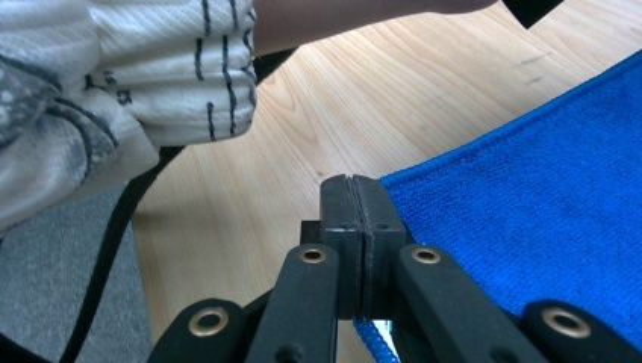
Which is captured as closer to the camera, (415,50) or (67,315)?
(415,50)

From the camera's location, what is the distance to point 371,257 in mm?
79

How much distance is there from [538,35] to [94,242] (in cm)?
109.5

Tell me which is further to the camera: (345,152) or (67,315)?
(67,315)

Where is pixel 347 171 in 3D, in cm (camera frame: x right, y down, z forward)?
(1.8, -0.7, 21.1)

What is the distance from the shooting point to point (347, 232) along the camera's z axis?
8.0 cm

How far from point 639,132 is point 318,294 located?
0.247m

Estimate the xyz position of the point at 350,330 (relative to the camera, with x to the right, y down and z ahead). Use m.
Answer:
(0.015, 0.070, 0.154)

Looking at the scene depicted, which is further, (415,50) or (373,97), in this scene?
(415,50)

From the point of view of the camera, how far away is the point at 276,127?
24.2 centimetres

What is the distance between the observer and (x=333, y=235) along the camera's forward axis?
0.260ft

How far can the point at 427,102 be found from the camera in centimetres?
24.5

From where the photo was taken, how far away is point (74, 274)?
873mm

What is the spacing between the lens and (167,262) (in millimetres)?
184

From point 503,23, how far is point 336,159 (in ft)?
0.726

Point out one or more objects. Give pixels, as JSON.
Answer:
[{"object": "cloth", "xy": [530, 220]}]

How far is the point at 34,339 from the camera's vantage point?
780 millimetres

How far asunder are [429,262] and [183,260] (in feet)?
0.504
